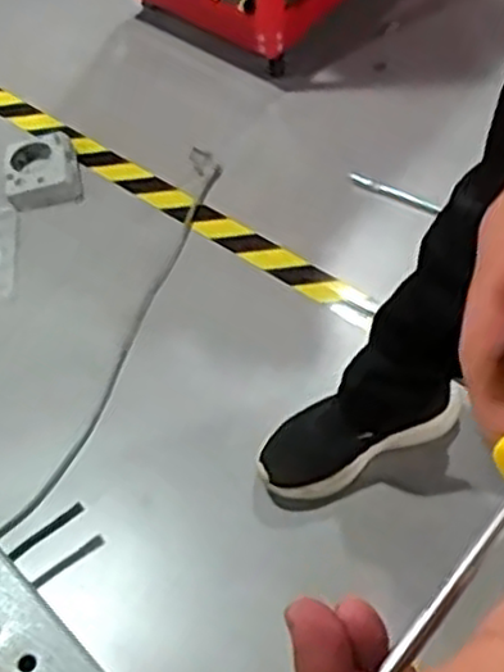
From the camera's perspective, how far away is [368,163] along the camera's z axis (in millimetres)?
1385

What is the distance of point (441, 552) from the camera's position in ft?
3.35

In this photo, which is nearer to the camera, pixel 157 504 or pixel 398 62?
pixel 157 504

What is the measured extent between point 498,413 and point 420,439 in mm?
783

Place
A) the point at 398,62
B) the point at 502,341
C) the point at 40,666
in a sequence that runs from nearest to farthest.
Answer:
the point at 40,666
the point at 502,341
the point at 398,62

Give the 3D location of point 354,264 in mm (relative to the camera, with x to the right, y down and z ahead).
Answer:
(155, -107, 1306)

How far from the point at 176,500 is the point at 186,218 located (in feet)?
1.44

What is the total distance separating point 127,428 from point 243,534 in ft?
0.67

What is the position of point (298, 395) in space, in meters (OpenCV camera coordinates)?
(0.059, 0.078, 1.100)

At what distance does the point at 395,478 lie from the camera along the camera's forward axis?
1025 millimetres

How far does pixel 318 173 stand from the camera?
4.461ft

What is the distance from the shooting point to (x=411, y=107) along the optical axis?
142.2 centimetres

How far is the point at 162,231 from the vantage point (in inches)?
54.77

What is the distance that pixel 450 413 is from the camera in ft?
3.42

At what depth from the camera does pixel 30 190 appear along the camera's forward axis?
1.28 metres

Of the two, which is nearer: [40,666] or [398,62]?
[40,666]

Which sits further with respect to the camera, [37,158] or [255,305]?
[37,158]

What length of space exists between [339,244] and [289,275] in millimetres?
147

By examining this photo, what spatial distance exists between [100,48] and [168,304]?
0.61m

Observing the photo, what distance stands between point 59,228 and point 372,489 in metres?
0.60

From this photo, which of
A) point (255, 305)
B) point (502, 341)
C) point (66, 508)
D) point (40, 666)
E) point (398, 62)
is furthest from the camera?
point (398, 62)

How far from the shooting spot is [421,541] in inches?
40.31

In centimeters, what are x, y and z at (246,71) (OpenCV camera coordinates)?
(-0.9, -44.9, 147.5)
